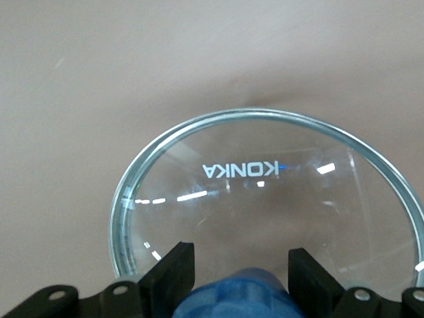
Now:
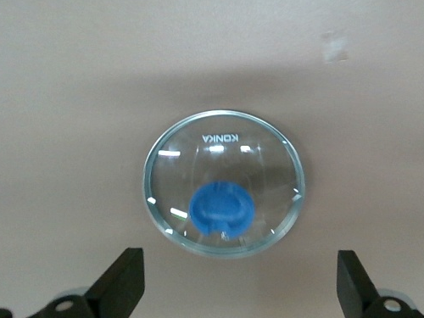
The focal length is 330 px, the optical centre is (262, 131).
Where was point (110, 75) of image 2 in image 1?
[22, 169]
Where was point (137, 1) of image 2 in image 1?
[29, 92]
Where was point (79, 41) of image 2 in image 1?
out of view
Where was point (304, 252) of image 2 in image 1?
hidden
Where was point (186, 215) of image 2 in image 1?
hidden
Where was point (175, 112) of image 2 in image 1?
[96, 194]
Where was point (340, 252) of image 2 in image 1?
on the gripper
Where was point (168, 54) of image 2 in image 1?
[74, 138]
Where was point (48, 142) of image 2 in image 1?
out of view
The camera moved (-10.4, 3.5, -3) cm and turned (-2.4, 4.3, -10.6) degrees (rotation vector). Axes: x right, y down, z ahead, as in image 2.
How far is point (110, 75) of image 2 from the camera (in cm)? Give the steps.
Same point in image 1: (22, 169)
Lens distortion: small
Without the rotation = (22, 169) rotated by (2.4, -4.3, 10.6) degrees = (-20, 107)
Shift in x = -20 - 110 = -130 px
Pixels from centre = -20 - 262 = -282 px
Depth = (focal length * move right - pixels from centre * move ahead) / shift = (330 * (-10.4) - (-282) * (-3)) / (-130) = (-3432 - 846) / (-130) = -4278 / (-130) = 32.9 cm
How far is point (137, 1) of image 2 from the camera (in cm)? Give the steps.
Same point in image 1: (29, 92)
Lens distortion: small
Without the rotation = (29, 92) rotated by (2.4, -4.3, 10.6) degrees = (1, 28)
Shift in x = 1 - 137 = -136 px
Pixels from centre = 1 - 262 = -261 px
Depth = (focal length * move right - pixels from centre * move ahead) / shift = (330 * (-10.4) - (-261) * (-3)) / (-136) = (-3432 - 783) / (-136) = -4215 / (-136) = 31.0 cm
